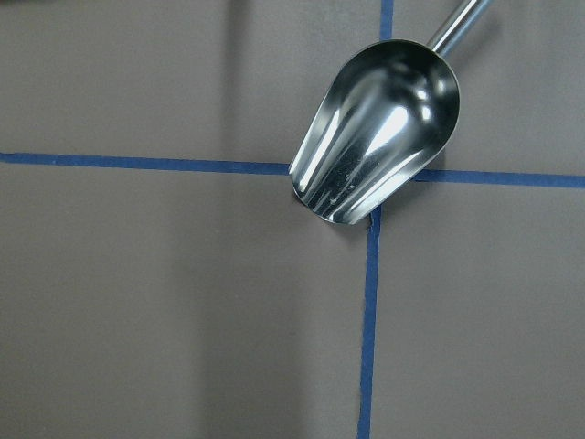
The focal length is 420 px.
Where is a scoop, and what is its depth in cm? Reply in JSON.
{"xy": [387, 116], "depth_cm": 33.1}
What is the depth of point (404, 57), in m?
0.314
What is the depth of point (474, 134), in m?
0.345
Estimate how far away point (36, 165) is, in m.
0.383
